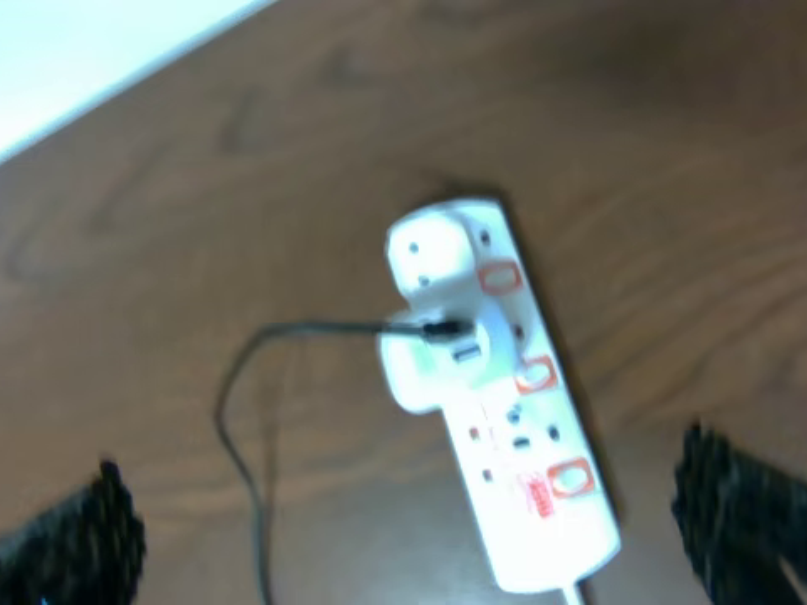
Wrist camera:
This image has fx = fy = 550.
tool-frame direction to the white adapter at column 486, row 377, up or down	Down
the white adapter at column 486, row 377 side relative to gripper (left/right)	Right
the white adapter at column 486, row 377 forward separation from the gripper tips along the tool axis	6 inches
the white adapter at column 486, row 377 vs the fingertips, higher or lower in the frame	Higher
